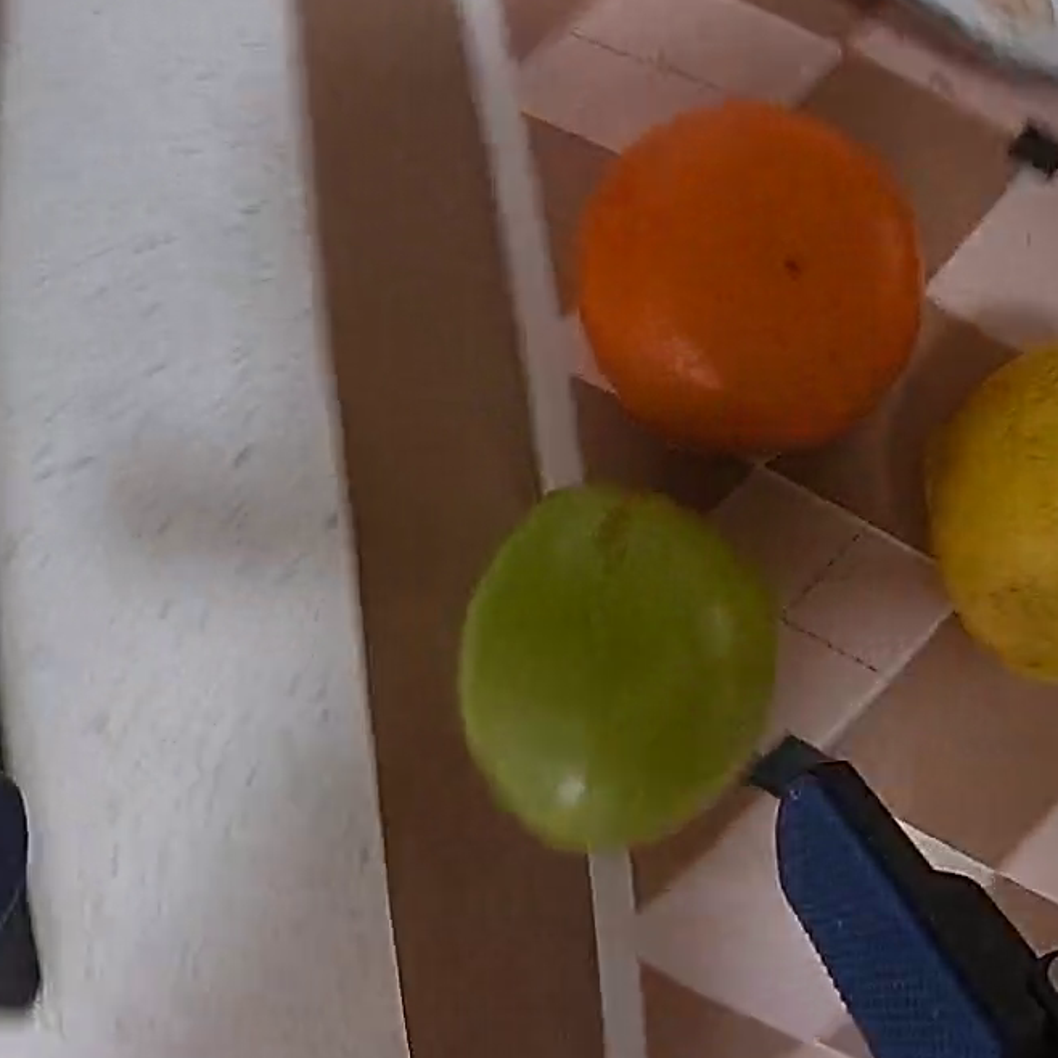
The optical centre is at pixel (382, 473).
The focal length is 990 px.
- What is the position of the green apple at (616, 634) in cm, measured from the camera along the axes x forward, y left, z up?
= 14.7, -3.4, -2.2
